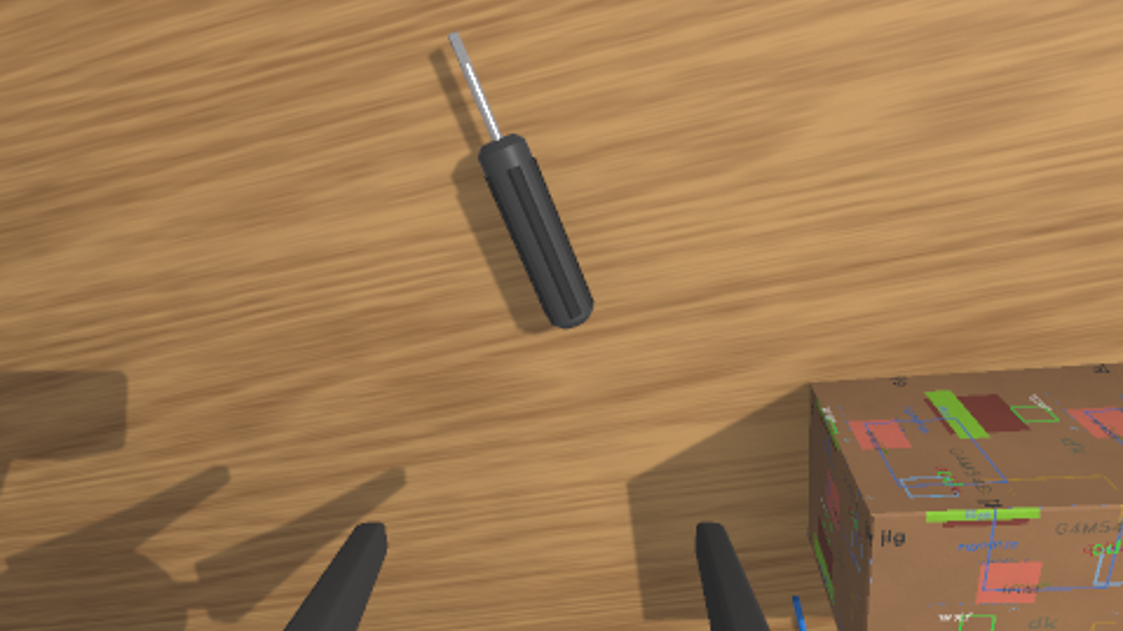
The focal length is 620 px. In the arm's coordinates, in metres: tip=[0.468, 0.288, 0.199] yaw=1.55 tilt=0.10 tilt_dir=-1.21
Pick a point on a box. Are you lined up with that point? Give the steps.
Box: pixel (1013, 531)
Where the gripper would land: (593, 309)
Gap right in the picture ~ 0.130 m
Gap up in the picture ~ -0.030 m
Picture right, in the arm's axes = (cos(yaw), sin(yaw)) = (cos(1.55), sin(1.55)) = (0.021, 1.000)
Picture up, in the arm's axes = (-sin(yaw), cos(yaw)) = (-1.000, 0.021)
Move = gap right * picture right + gap up * picture up = 0.130 * (0.021, 1.000) + (-0.030) * (-1.000, 0.021) = (0.033, 0.129) m
New position = tip + move = (0.468, 0.288) + (0.033, 0.129) = (0.501, 0.417) m
Distance to move = sqrt(0.033**2 + 0.129**2) = 0.133 m
Lined up (within 0.02 m)? 0.133 >= 0.02, so no
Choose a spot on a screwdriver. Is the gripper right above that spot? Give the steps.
Screwdriver: pixel (528, 214)
Where the gripper would land: (593, 309)
Gap right in the picture ~ -0.022 m
Gap up in the picture ~ 0.043 m
Picture right, in the arm's axes = (cos(yaw), sin(yaw)) = (cos(1.55), sin(1.55)) = (0.021, 1.000)
Picture up, in the arm's axes = (-sin(yaw), cos(yaw)) = (-1.000, 0.021)
Move = gap right * picture right + gap up * picture up = -0.022 * (0.021, 1.000) + 0.043 * (-1.000, 0.021) = (-0.043, -0.021) m
New position = tip + move = (0.468, 0.288) + (-0.043, -0.021) = (0.425, 0.267) m
Distance to move = sqrt((-0.043)**2 + (-0.021)**2) = 0.048 m
Lined up (within 0.02 m)? 0.048 >= 0.02, so no
